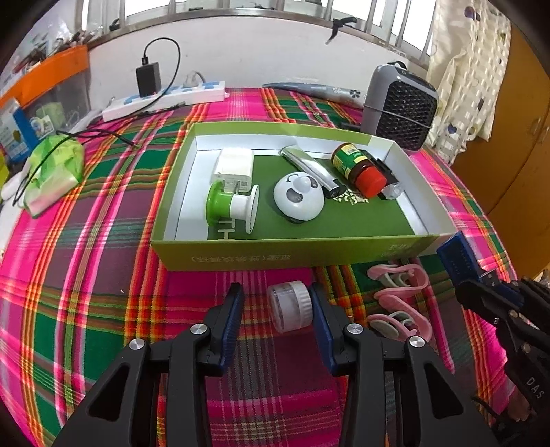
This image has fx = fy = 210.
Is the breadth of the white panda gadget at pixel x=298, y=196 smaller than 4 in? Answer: Yes
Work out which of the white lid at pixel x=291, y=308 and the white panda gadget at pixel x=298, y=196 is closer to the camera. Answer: The white lid
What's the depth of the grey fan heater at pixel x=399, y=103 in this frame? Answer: 20.7 cm
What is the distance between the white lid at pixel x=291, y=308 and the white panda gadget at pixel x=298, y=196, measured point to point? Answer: 8.5 cm
